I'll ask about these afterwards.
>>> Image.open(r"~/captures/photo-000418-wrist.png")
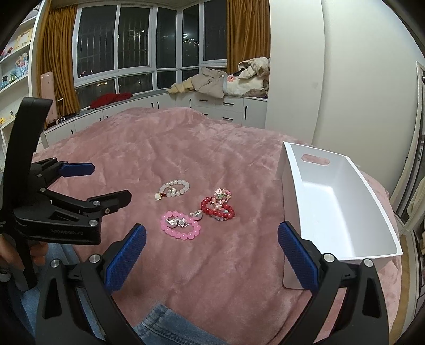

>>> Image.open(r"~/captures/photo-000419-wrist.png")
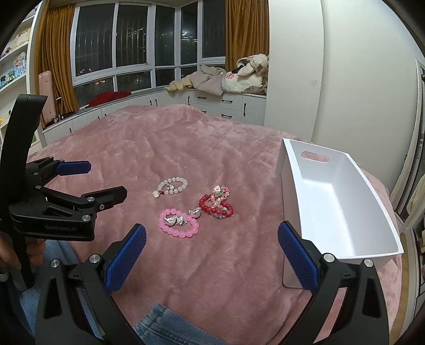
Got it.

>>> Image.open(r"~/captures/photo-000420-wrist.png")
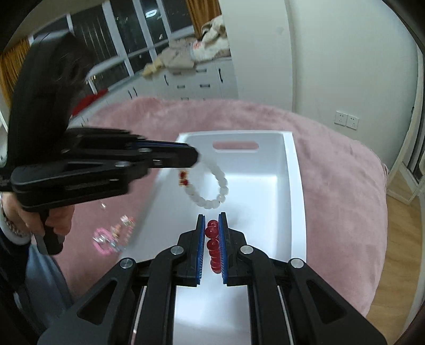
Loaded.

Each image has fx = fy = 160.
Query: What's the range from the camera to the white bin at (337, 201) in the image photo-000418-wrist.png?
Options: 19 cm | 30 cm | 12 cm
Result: 30 cm
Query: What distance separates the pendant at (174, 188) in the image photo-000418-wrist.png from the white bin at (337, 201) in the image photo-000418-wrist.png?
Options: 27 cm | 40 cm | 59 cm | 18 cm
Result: 40 cm
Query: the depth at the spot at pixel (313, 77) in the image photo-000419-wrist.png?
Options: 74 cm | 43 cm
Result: 74 cm
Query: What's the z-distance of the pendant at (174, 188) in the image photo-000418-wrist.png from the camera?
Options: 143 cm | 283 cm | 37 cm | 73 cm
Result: 37 cm
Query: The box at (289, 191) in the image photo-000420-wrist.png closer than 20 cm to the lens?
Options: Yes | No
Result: Yes
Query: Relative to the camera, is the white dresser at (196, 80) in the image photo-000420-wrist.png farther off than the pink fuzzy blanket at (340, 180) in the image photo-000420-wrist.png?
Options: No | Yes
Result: Yes
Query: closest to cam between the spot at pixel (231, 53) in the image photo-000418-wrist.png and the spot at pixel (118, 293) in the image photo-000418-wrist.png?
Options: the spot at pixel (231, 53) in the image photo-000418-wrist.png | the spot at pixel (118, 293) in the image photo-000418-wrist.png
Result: the spot at pixel (118, 293) in the image photo-000418-wrist.png
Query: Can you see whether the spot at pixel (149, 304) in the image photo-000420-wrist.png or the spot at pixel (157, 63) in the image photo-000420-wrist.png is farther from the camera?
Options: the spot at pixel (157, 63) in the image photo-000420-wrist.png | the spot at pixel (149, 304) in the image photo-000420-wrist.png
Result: the spot at pixel (157, 63) in the image photo-000420-wrist.png
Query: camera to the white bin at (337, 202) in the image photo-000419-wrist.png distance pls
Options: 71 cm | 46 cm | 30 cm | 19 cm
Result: 30 cm
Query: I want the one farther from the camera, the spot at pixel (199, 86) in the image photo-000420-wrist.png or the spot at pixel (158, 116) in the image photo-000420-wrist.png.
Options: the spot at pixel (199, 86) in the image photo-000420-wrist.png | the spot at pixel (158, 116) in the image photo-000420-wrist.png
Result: the spot at pixel (199, 86) in the image photo-000420-wrist.png
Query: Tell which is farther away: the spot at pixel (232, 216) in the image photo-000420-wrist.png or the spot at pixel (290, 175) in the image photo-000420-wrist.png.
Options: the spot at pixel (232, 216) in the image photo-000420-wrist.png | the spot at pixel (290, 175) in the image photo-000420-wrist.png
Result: the spot at pixel (232, 216) in the image photo-000420-wrist.png
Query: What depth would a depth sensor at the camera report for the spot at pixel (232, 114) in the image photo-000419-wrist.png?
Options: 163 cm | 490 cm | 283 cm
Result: 163 cm
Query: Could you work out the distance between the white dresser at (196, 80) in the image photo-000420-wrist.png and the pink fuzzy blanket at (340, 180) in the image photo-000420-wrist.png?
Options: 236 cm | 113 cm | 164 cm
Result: 164 cm
